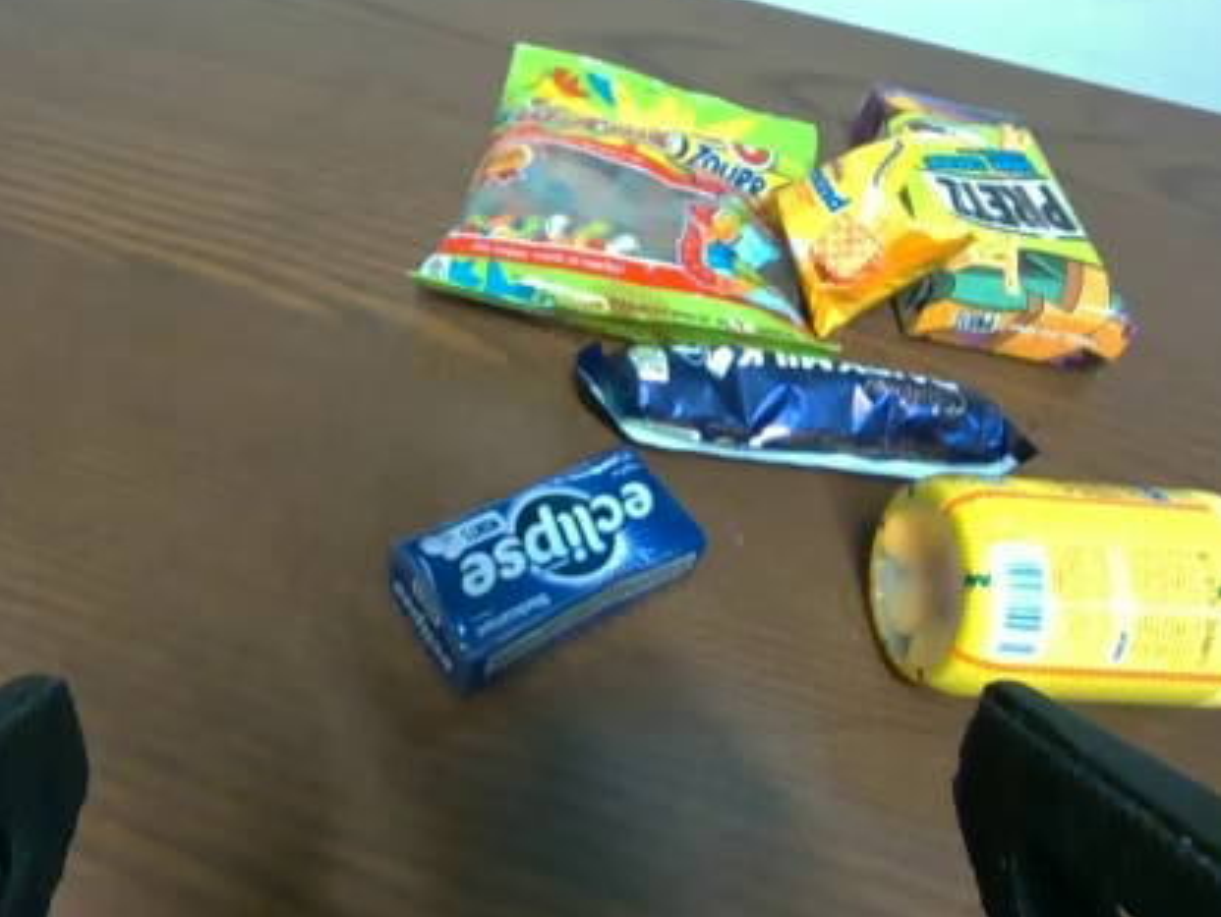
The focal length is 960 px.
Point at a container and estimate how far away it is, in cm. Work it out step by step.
Location: (1107, 594)
Opposite edges: (1082, 700), (1093, 485)
Size in the image = √((1093 − 1082)² + (700 − 485)²) = 215 px
Actual size ≈ 5.4 cm
Depth = focal length × actual size / size in the image = 960 × 5.4 / 215 = 24.1 cm
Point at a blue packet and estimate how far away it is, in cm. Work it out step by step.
Location: (791, 408)
Opposite edges: (582, 384), (1021, 435)
Size in the image = √((1021 − 582)² + (435 − 384)²) = 442 px
Actual size ≈ 14.4 cm
Depth = focal length × actual size / size in the image = 960 × 14.4 / 442 = 31.3 cm
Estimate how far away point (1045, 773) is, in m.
0.081
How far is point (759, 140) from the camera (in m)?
0.424
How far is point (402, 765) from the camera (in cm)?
22.8
